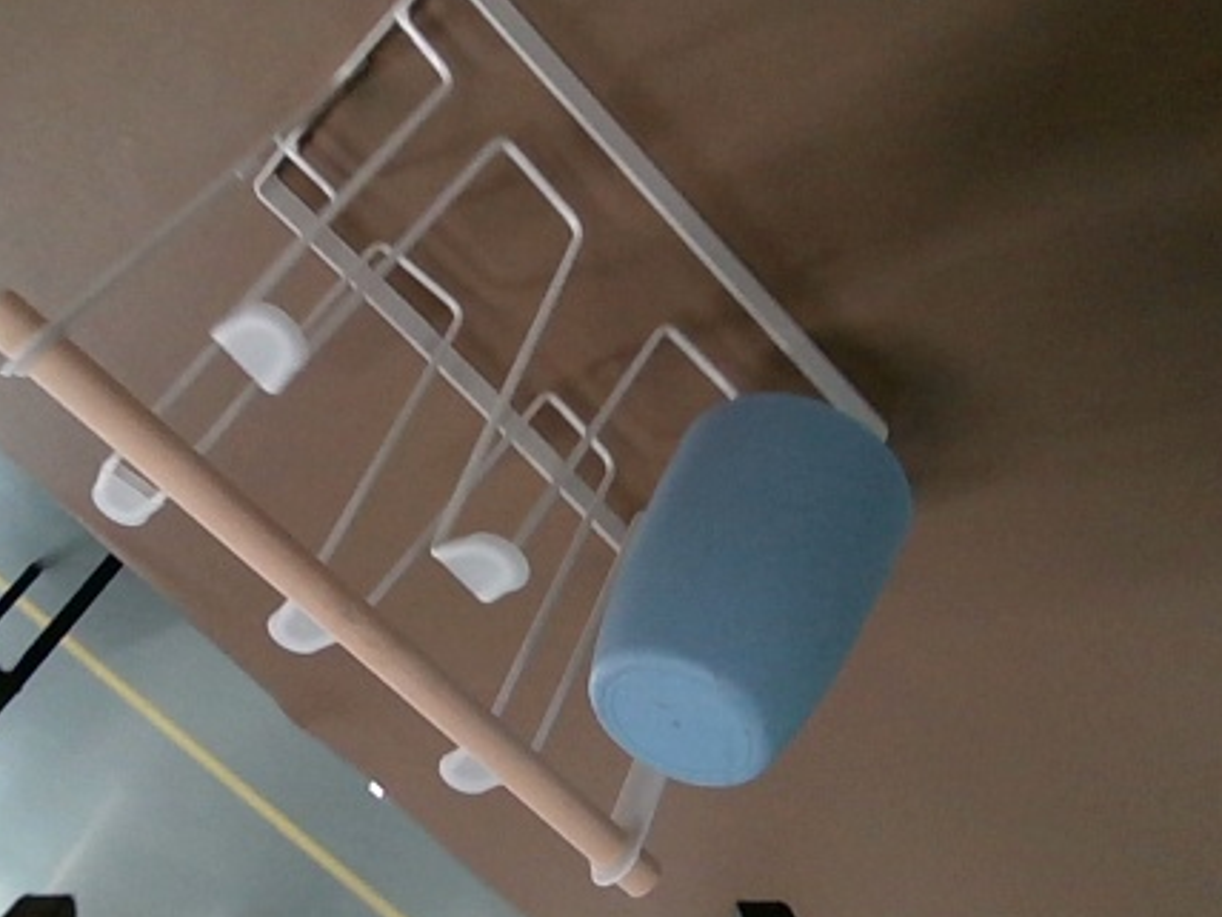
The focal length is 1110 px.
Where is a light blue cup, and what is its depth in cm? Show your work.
Location: (749, 589)
Opposite edges: (648, 766), (836, 410)
Apparent size = √((836 − 648)² + (766 − 410)²) = 403 px
True size ≈ 11.4 cm
Depth = focal length × true size / apparent size = 1110 × 11.4 / 403 = 31.4 cm
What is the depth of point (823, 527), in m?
0.298
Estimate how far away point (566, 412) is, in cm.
45.2
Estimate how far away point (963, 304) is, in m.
0.349
